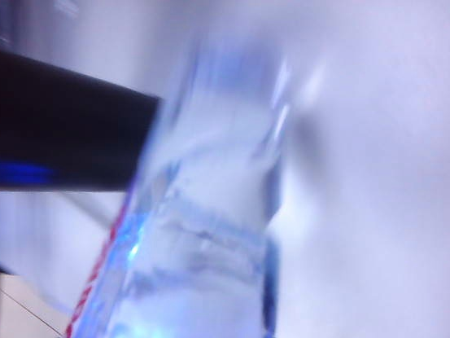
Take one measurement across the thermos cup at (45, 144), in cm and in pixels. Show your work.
True size ≈ 6.0 cm
Opposite edges: (44, 190), (47, 65)
Size in pixels = √((47 − 44)² + (190 − 65)²) = 125 px
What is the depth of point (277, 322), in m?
0.213
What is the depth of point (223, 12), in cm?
22.5
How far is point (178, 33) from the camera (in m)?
0.246
